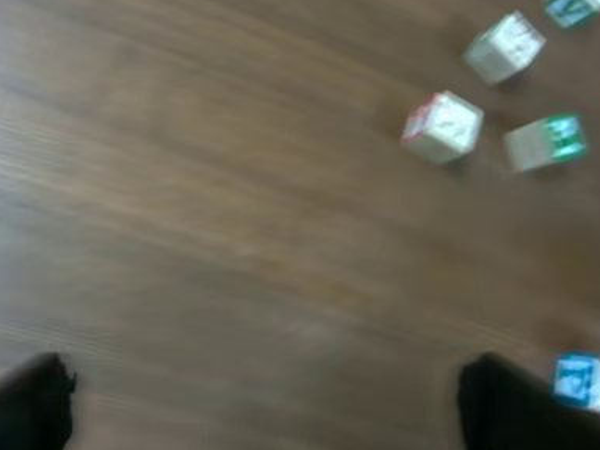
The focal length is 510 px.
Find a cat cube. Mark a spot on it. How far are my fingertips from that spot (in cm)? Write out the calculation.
Where the fingertips would meet: pixel (269, 380), depth ~ 9.5 cm
Cat cube: pixel (503, 50), depth ~ 33.8 cm
Forward = object depth - fingertip depth = 33.8 - 9.5 = 24.3 cm
Right of the fingertips ~ 15.4 cm
Down from the fingertips ~ -13.4 cm
Total distance = sqrt(forward**2 + right**2 + down**2) = sqrt(24.3**2 + 15.4**2 + (-13.4)**2) = 31.7 cm
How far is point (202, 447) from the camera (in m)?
0.261
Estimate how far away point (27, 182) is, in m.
0.262
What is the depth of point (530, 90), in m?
0.377
